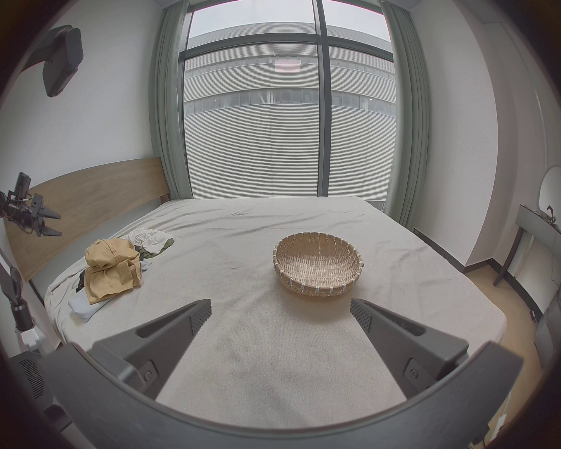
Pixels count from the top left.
### How much further from the lens than pixel x=395, y=243 is pixel x=222, y=153, in millimetres? A rough figure will do. Answer in JSON.
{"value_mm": 744}

### How much further from the lens than pixel x=209, y=231 is pixel x=407, y=209, in millimetres? A rough figure will do. Answer in JSON.
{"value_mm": 517}

### How much further from the lens than pixel x=275, y=211 is pixel x=243, y=159, in millimetres? A rough figure will do. Answer in JSON.
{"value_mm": 360}

### the depth at pixel x=292, y=309, in millimetres? A rough figure will do. Answer in JSON.
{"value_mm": 352}

### Could you tell me how far apart pixel x=222, y=153 and pixel x=243, y=159 really are, in millimetres? A rough figure will do. Answer in JSON.
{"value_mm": 219}

